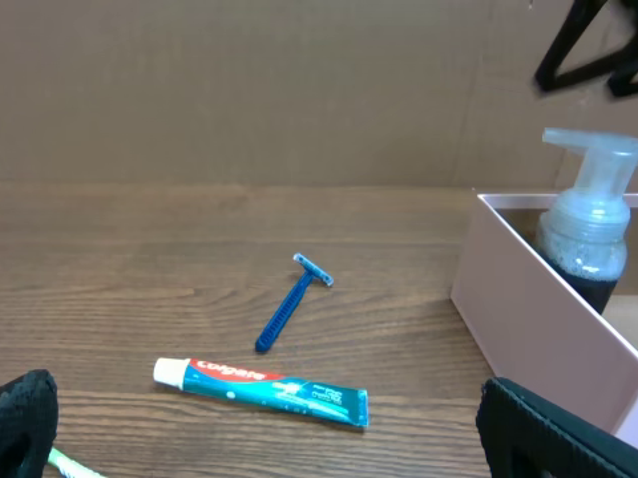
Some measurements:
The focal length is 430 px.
(1) Which is in closer range of the fingertips, the bottle @ (581, 230) or the tube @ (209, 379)?
(A) the tube
(B) the bottle
Solution: A
(2) Looking at this frame, how far are the fingertips from the box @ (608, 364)?
(A) 19.6 cm
(B) 35.4 cm
Solution: A
